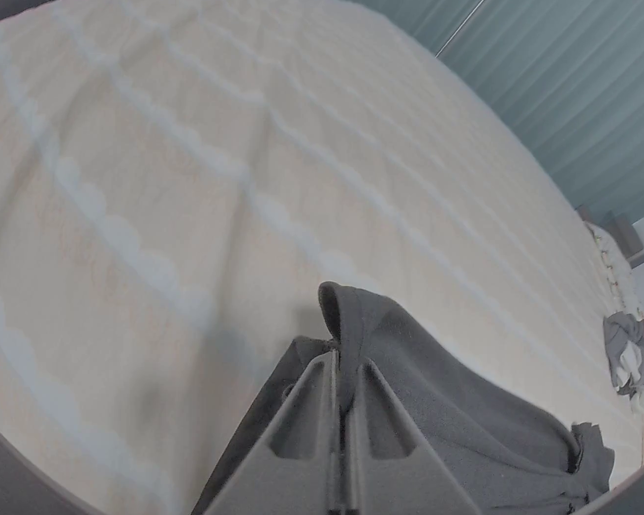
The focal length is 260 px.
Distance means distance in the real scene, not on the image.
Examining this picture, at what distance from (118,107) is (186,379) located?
0.611ft

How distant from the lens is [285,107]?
0.708 ft

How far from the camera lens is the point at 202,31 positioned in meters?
0.215

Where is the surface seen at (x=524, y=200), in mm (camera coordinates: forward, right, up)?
(458, 451, 118)

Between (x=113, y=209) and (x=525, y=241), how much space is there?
1.696 ft

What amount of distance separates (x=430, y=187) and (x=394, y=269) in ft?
0.450

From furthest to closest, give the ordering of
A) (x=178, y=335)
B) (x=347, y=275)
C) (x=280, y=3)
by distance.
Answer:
1. (x=280, y=3)
2. (x=347, y=275)
3. (x=178, y=335)

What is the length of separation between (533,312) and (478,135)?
442 millimetres

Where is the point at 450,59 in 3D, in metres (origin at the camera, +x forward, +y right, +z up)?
(0.997, 0.666, 1.027)

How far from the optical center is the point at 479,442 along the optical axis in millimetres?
140

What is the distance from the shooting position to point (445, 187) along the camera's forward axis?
290 millimetres

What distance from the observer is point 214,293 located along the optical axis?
12.7 cm

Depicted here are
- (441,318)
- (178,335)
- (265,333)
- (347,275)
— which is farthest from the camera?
(441,318)

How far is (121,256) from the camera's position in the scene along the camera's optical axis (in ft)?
0.371

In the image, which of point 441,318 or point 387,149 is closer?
point 441,318

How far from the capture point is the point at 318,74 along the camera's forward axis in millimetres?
275

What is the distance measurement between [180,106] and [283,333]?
18.3 centimetres

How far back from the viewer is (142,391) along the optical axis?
0.315 ft

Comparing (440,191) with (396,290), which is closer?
(396,290)

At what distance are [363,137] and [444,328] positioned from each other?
0.667ft

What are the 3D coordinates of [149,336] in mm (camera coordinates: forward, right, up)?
(107, -81, -38)

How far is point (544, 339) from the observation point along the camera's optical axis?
10.24 inches

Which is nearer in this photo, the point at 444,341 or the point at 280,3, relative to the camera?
the point at 444,341
